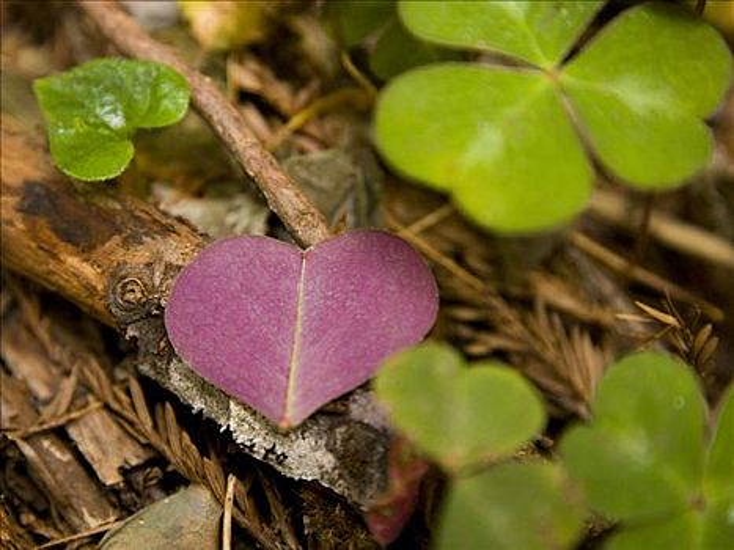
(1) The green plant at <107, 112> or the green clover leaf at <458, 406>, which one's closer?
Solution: Of the green clover leaf at <458, 406> and the green plant at <107, 112>, the shallower in depth is the green clover leaf.
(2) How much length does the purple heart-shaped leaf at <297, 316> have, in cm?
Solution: Physically, the purple heart-shaped leaf at <297, 316> is about 3.2 centimetres in length.
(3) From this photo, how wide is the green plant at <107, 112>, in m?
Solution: The width of the green plant at <107, 112> is 0.020 metres.
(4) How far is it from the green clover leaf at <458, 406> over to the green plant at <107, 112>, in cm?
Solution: distance from the green clover leaf at <458, 406> to the green plant at <107, 112> is roughly 6.9 centimetres
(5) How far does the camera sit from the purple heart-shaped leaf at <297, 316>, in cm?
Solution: The camera sees the purple heart-shaped leaf at <297, 316> at a depth of 18.3 centimetres.
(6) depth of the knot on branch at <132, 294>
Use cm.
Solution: Measured from the camera, the knot on branch at <132, 294> is 19.2 centimetres away.
